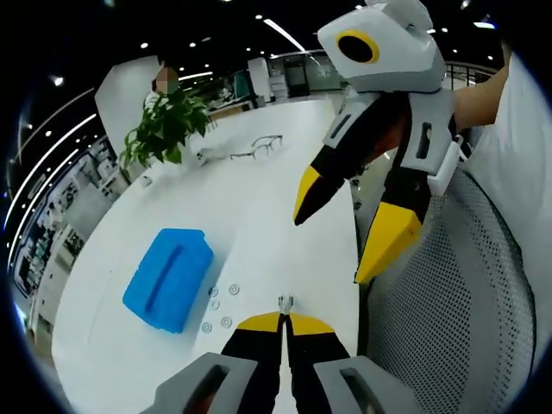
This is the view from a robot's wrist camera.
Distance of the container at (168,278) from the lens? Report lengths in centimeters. Approximately 27.6 centimeters.
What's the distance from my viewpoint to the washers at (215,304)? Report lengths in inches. Approximately 9.2 inches.
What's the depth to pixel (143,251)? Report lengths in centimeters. Approximately 34.6 centimeters.
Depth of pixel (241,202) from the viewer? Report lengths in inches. Approximately 15.5 inches.
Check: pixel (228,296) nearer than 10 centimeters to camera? No.
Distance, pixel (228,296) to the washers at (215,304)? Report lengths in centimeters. Approximately 2.6 centimeters.
